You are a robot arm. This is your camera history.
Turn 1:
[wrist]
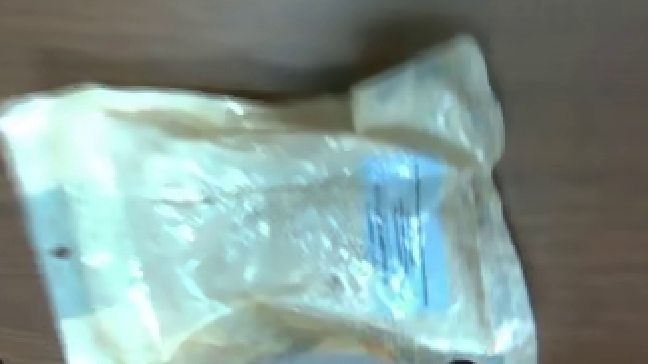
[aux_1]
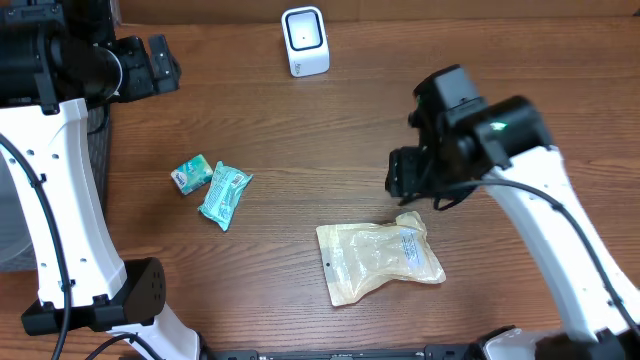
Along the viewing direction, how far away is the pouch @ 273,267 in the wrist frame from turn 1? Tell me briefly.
Estimated at 284 mm.

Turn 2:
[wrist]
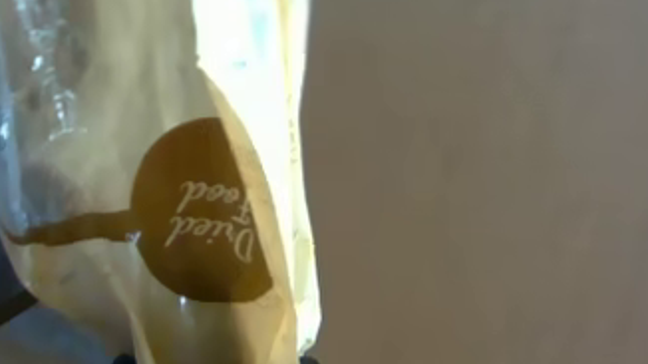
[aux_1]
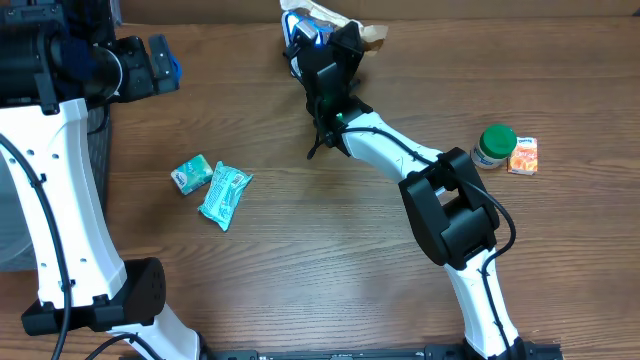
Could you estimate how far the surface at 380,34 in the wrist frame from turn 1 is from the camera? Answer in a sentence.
That's 283 mm.

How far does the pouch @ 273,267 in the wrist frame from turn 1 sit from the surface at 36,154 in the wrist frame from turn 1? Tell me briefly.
123 mm

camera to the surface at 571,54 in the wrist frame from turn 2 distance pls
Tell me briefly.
Around 259 mm.

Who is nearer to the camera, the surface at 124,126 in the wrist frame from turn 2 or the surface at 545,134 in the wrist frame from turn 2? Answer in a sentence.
It's the surface at 124,126 in the wrist frame from turn 2.

